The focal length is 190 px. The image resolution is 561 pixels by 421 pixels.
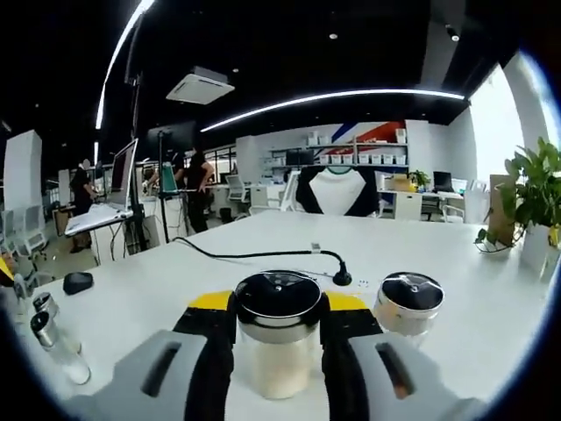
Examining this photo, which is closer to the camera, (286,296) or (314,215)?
(286,296)

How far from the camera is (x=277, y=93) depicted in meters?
3.471

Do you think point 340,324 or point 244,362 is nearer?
point 340,324

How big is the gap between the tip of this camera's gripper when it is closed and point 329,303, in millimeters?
43

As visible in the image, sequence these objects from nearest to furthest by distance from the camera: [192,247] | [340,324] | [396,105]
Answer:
1. [340,324]
2. [192,247]
3. [396,105]

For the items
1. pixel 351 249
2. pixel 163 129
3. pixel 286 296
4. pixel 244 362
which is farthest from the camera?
pixel 163 129

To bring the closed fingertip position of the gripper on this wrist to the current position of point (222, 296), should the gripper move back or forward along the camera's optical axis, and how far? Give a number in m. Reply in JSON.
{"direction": "back", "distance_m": 0.030}

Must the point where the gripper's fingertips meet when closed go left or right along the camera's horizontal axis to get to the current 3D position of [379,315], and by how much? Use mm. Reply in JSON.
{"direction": "right", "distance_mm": 62}

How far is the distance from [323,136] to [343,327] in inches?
219.36

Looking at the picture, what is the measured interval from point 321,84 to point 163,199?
11.409 feet

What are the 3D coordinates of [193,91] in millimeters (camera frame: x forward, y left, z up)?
(2463, 1456, 2038)

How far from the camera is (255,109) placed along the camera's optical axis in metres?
3.954

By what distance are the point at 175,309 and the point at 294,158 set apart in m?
3.733

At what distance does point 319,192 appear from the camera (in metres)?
1.039

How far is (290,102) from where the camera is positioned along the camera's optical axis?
11.397ft

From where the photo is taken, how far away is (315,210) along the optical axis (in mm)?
1024

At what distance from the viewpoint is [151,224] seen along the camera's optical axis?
5.469 ft

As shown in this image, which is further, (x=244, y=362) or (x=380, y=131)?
(x=380, y=131)

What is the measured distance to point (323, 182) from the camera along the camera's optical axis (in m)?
1.045

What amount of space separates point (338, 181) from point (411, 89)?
120.06 inches

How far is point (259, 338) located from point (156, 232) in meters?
2.043

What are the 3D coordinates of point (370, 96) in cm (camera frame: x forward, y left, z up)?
(339.1, -220.8, 271.8)

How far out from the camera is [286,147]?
18.041 ft

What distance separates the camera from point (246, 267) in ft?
1.345

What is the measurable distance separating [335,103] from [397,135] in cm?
182.6

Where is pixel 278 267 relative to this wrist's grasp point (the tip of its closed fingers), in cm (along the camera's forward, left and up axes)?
(27.6, 1.0, -7.4)

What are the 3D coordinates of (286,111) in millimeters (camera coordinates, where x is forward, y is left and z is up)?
(4792, -241, 2824)
